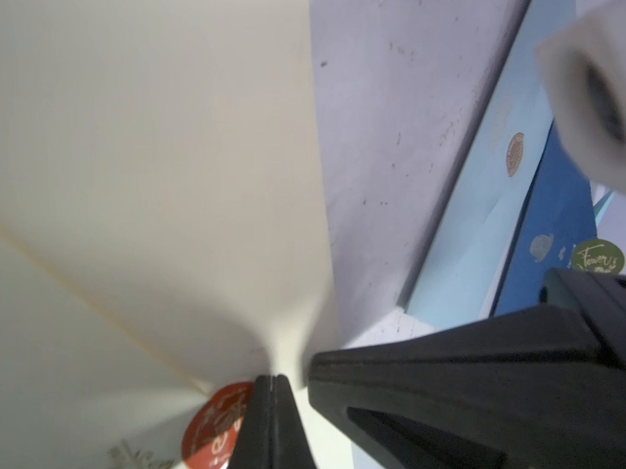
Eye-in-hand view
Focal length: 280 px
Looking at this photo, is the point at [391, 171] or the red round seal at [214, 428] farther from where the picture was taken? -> The point at [391, 171].
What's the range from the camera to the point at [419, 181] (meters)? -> 0.136 metres.
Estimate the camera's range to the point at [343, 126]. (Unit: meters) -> 0.096 metres.
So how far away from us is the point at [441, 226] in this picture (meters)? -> 0.156 metres.
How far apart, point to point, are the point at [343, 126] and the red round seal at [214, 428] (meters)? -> 0.103 metres.
